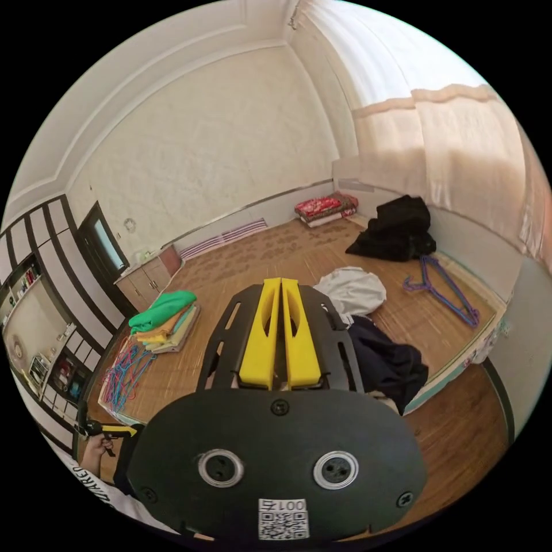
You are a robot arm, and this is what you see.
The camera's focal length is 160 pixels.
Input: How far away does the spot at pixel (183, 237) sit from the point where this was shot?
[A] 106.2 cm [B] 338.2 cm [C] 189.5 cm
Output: C
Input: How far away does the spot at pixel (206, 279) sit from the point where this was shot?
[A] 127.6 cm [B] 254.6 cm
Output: A
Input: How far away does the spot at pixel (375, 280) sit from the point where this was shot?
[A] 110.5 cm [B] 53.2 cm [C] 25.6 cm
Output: B
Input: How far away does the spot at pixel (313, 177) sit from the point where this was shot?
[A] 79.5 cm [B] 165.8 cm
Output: B
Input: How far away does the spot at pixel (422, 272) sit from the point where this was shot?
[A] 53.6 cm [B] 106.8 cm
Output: A
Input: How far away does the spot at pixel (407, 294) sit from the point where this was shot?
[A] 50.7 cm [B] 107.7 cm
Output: A
